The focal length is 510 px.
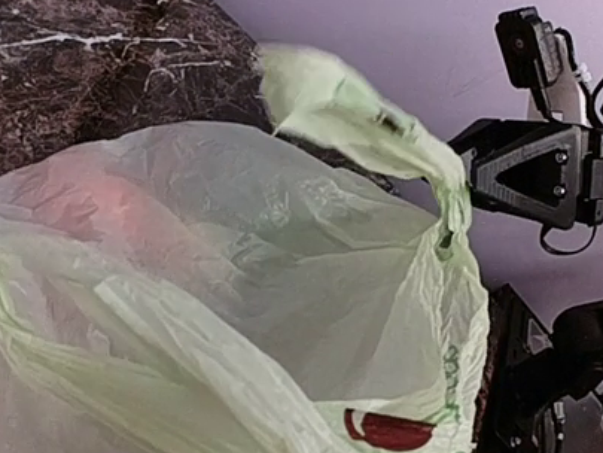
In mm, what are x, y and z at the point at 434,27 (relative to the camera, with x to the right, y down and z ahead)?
(177, -272, 644)

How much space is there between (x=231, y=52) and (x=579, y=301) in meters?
0.625

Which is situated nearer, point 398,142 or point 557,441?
point 398,142

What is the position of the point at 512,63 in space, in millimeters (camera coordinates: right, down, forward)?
(143, -113, 318)

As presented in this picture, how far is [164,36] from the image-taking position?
53.9 cm

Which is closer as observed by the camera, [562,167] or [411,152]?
[411,152]

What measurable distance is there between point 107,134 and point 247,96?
8.57 inches

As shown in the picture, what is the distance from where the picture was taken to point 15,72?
368 millimetres

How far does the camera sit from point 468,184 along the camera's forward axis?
0.267m

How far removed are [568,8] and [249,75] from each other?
16.49 inches

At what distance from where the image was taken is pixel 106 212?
329 millimetres

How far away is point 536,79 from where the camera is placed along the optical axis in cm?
30.7

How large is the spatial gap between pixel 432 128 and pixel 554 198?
428 mm

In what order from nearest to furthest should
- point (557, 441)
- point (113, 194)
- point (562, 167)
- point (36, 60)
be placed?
point (562, 167)
point (113, 194)
point (36, 60)
point (557, 441)

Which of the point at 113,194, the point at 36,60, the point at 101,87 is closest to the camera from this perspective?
the point at 113,194

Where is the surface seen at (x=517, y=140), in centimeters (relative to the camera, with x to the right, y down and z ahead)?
(12.7, -5.2, 28.1)

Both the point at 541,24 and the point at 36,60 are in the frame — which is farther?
the point at 36,60

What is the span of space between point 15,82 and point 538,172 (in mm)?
394

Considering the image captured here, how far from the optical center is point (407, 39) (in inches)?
26.16

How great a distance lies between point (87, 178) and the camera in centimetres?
33.9

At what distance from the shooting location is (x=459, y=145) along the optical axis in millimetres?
320

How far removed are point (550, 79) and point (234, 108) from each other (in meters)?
0.338

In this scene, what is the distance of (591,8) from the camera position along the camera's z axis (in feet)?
1.775
